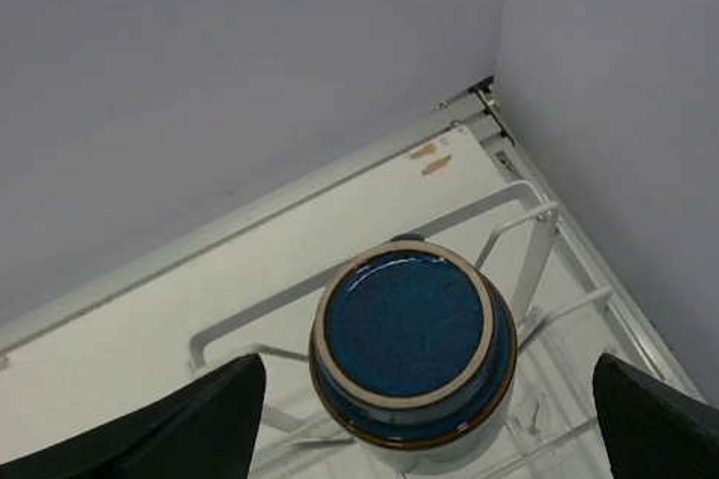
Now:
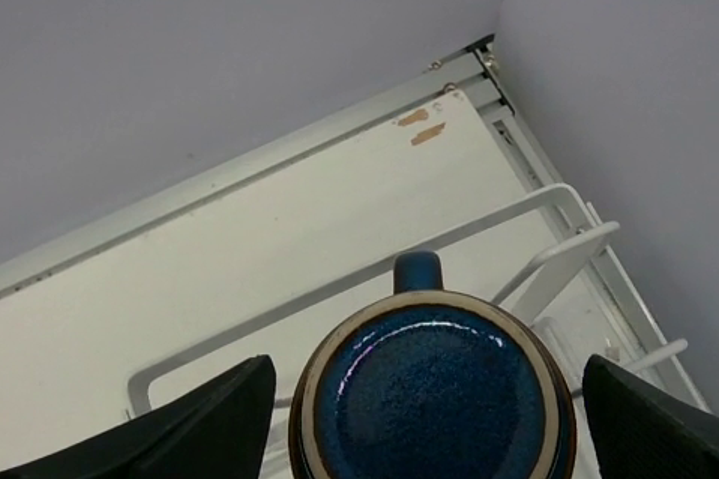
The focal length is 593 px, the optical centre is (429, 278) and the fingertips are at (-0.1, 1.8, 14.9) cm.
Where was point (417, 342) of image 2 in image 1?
[395, 276]
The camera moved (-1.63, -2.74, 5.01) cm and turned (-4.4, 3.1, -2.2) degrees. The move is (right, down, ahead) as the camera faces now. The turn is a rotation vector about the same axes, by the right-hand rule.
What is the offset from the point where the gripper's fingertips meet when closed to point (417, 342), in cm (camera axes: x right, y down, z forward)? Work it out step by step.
In image 1: (395, 276)
Lens distortion: small
Corrected for the turn = (395, 276) rotated by (4.4, -3.1, 2.2) degrees = (363, 228)
Parallax in y = 228 - 342 = -114 px
Pixels from centre = 228 - 278 = -50 px
Depth = (focal length * move down - pixels from centre * move ahead) / parallax = (593 * (-2.74) - (-50) * 5.01) / (-114) = (-1624.82 - (-250.5)) / (-114) = -1374.32 / (-114) = 12.1 cm
Right of the camera = (x - centre x) * depth / focal length = (417 - 429) * 12.1 / 593 = -0.2 cm
Down from the camera = (y - centre y) * depth / focal length = (342 - 278) * 12.1 / 593 = 1.3 cm
Offset = (right, down, depth) - fingertips = (-0.2, 1.3, 12.1) - (-0.1, 1.8, 14.9) = (-0.1, -0.5, -2.8) cm
Would the fingertips close on that exact spot? no
